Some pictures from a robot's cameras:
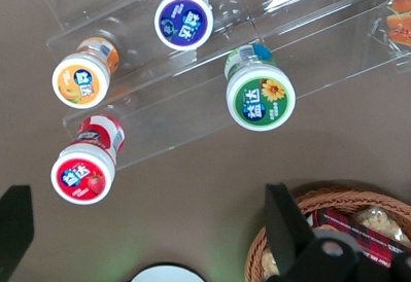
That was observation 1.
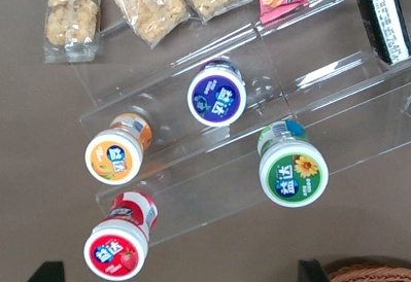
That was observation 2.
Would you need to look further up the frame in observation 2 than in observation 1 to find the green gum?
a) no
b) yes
a
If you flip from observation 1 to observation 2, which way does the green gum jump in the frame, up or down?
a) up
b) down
b
